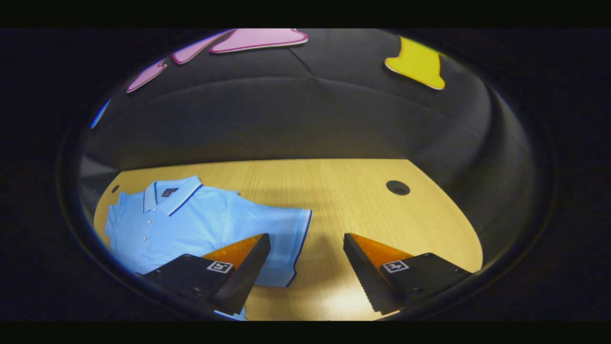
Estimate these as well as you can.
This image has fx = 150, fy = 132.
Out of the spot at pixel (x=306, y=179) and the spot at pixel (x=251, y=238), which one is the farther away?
The spot at pixel (x=306, y=179)

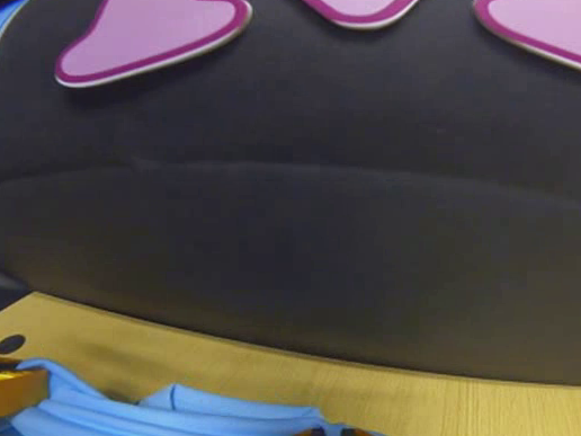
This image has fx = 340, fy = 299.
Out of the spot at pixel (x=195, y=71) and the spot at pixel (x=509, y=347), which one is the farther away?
The spot at pixel (x=509, y=347)

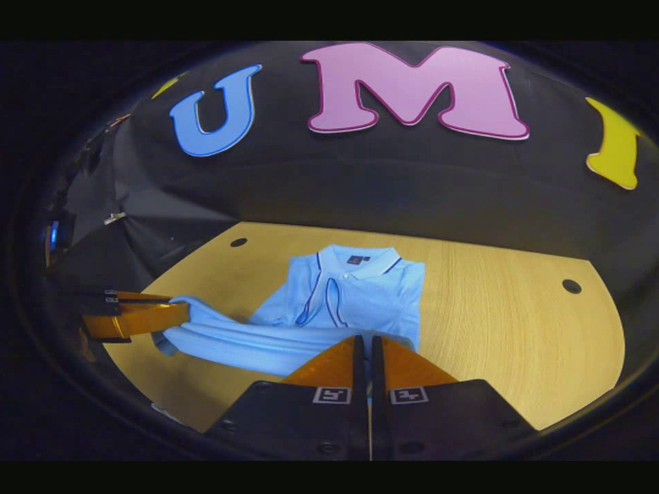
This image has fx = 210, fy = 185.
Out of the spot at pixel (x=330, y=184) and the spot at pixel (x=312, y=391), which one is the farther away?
The spot at pixel (x=330, y=184)

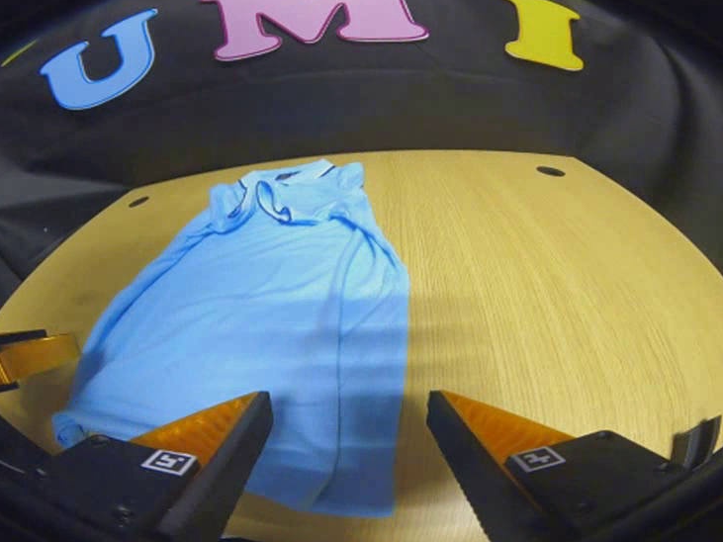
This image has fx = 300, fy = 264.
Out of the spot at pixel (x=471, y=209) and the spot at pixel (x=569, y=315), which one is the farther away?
The spot at pixel (x=471, y=209)

